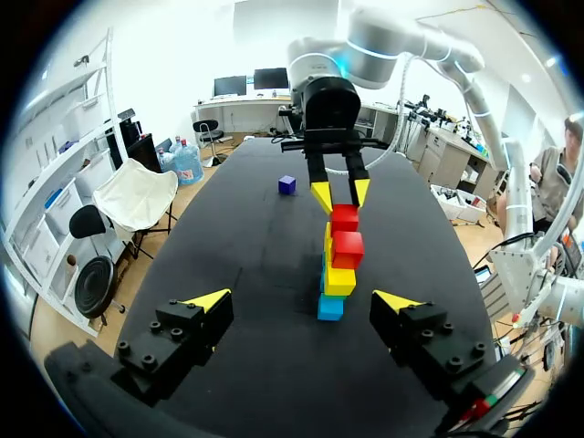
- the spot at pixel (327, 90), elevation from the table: 0.256 meters
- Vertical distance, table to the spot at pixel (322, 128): 0.199 meters
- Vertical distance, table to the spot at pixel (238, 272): 0.000 meters
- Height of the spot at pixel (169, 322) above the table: 0.197 meters
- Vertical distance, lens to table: 0.269 meters
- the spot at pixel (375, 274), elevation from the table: 0.000 meters
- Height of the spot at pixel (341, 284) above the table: 0.089 meters
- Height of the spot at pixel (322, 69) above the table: 0.287 meters
